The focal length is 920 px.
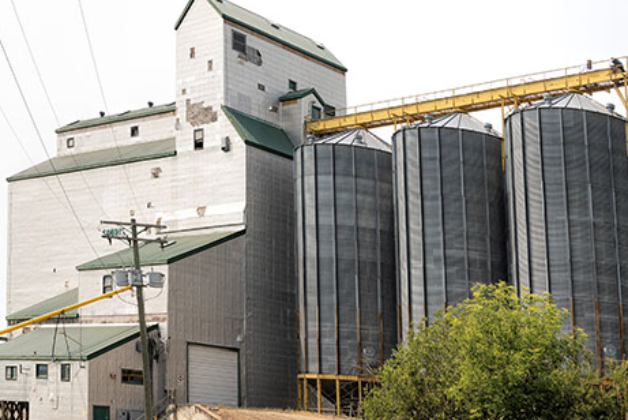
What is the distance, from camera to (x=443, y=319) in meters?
23.6

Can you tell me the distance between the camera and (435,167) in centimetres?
5290

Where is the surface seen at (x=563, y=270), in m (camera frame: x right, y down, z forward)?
(12.78, 3.11, 47.43)

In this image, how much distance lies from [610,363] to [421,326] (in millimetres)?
4710

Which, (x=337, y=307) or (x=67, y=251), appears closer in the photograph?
(x=337, y=307)

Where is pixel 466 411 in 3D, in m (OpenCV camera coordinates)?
(3.51, 4.62, 21.19)

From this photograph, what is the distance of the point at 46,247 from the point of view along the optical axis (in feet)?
218

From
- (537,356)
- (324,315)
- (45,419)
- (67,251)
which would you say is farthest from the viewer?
(67,251)

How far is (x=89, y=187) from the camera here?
215 ft

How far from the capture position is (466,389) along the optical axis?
20731 millimetres

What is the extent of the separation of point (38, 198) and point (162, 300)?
69.6 ft

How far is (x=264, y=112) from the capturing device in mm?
62934

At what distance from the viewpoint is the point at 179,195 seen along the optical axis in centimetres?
6076

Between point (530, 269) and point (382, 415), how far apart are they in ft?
91.0

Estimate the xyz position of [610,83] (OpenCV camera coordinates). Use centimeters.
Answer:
(1667, -707, 5220)

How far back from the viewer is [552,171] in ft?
161

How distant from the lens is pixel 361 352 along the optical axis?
177 feet

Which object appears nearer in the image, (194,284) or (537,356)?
(537,356)

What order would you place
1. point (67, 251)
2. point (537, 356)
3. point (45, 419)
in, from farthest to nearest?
point (67, 251), point (45, 419), point (537, 356)

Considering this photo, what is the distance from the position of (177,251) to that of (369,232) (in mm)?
11563

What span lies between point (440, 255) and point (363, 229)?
6216 mm

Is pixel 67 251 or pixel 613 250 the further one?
pixel 67 251

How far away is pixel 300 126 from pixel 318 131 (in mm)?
1380
